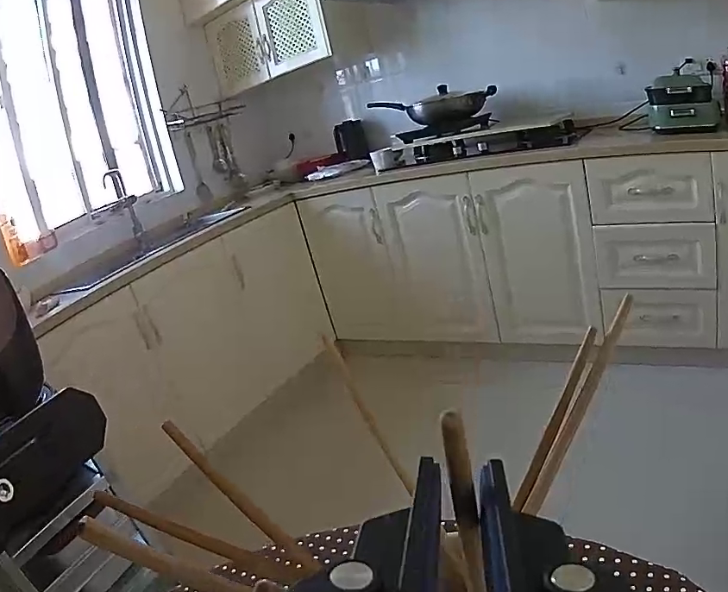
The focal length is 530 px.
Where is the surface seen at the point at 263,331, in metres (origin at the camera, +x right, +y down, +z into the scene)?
(-0.388, 0.132, 2.025)

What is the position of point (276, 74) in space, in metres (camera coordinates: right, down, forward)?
(-0.430, -1.016, 2.293)

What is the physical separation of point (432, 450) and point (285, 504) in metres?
0.472

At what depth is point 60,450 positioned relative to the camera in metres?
0.110

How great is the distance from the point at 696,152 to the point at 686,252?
0.318 metres

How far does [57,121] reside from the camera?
6.287 ft

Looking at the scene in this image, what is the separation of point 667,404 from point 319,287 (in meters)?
1.463

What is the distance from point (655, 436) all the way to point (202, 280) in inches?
60.24

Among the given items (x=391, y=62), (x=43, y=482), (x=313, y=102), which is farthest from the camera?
(x=313, y=102)

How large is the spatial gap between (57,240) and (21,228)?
167 millimetres

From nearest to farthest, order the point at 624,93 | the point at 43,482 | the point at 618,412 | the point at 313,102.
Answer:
the point at 43,482, the point at 618,412, the point at 624,93, the point at 313,102

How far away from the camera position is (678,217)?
4.529 ft

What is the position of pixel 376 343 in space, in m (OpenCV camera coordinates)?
(0.053, 0.205, 2.286)

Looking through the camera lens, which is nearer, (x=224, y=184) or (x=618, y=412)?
(x=618, y=412)

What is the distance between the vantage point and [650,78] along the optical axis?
1653mm

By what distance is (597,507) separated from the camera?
1125 millimetres

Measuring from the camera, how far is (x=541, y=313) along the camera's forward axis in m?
1.790

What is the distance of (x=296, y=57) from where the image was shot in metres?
2.194

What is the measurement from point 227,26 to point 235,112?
45.7 cm

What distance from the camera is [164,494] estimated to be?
162.0cm

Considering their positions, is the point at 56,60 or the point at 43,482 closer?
the point at 43,482

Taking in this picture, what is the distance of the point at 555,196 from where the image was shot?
5.207 ft

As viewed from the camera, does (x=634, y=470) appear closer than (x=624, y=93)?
Yes
